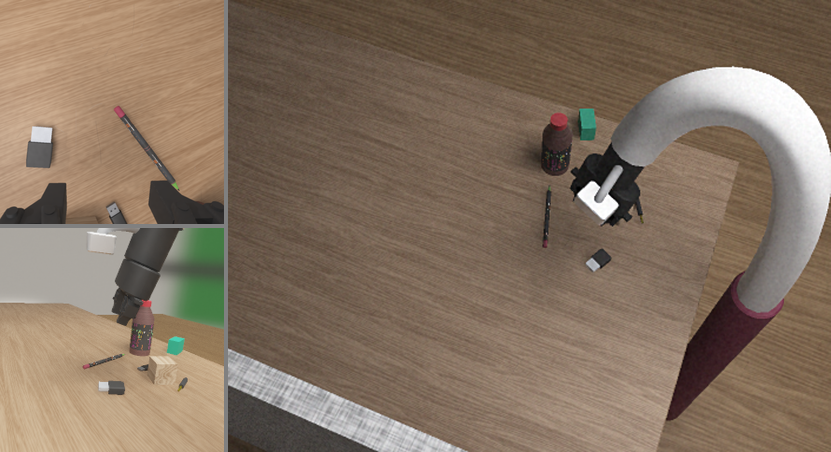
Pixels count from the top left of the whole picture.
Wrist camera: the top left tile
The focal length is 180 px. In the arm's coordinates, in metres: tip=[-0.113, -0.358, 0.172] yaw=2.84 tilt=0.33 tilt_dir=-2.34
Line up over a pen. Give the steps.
Pen: pixel (145, 146)
Spot straight below the gripper: (78, 153)
Offset right in the picture ≈ 0.081 m
Offset up in the picture ≈ 0.006 m
Picture right, in the arm's axes = (cos(yaw), sin(yaw)) = (cos(2.84), sin(2.84)) = (-0.955, 0.297)
Picture up, in the arm's axes = (-sin(yaw), cos(yaw)) = (-0.297, -0.955)
Move = offset right * picture right + offset up * picture up = 0.081 * (-0.955, 0.297) + 0.006 * (-0.297, -0.955) = (-0.079, 0.018) m
Target = tip + move = (-0.113, -0.358) + (-0.079, 0.018) = (-0.192, -0.340) m
Distance to move = sqrt((-0.079)^2 + 0.018^2) = 0.081 m
Lined up to begin with (within 0.02 m)? 0.081 >= 0.02, so no
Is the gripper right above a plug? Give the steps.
Plug: pixel (39, 148)
Spot straight below the gripper: (78, 153)
Offset right in the picture ≈ -0.042 m
Offset up in the picture ≈ 0.010 m
Picture right, in the arm's axes = (cos(yaw), sin(yaw)) = (cos(2.84), sin(2.84)) = (-0.955, 0.297)
Picture up, in the arm's axes = (-sin(yaw), cos(yaw)) = (-0.297, -0.955)
Move = offset right * picture right + offset up * picture up = -0.042 * (-0.955, 0.297) + 0.010 * (-0.297, -0.955) = (0.037, -0.022) m
Target = tip + move = (-0.113, -0.358) + (0.037, -0.022) = (-0.076, -0.380) m
Distance to move = sqrt(0.037^2 + (-0.022)^2) = 0.043 m
Lined up (within 0.02 m)? 0.043 >= 0.02, so no
